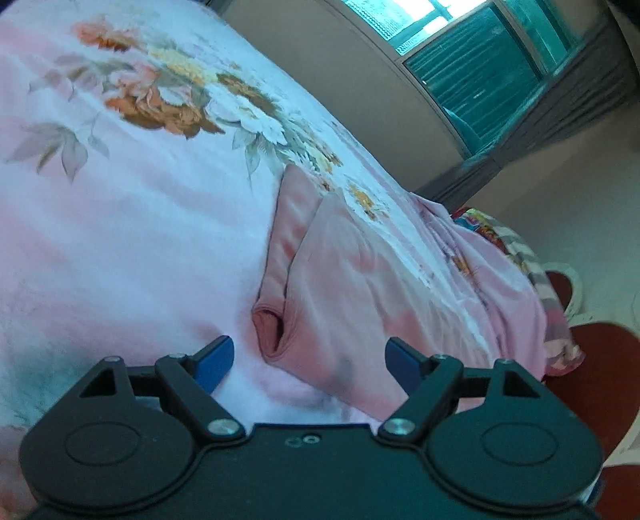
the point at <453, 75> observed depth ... 135.6 cm
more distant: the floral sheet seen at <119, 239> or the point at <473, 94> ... the point at <473, 94>
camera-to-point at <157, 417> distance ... 5.8 cm
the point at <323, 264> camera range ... 23.2 cm
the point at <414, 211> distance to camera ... 86.1 cm
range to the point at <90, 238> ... 10.5 cm
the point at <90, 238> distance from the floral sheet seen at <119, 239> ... 1.5 cm
